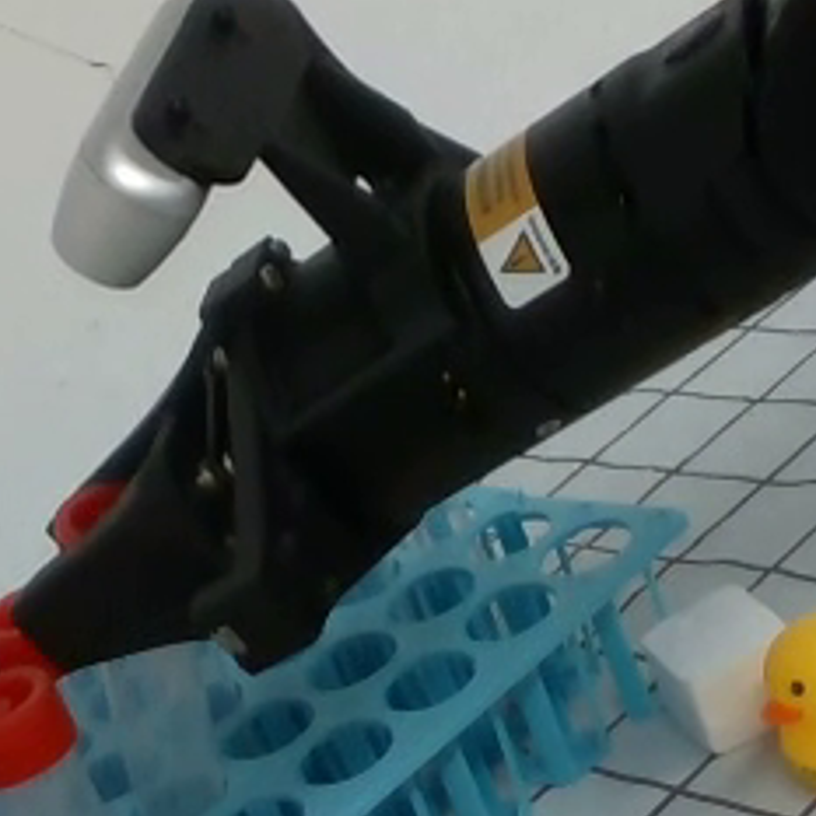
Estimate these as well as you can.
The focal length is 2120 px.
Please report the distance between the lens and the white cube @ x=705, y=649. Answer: Estimated at 55.8 cm.
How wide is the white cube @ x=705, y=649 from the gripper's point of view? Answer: I'd put it at 3.3 cm.
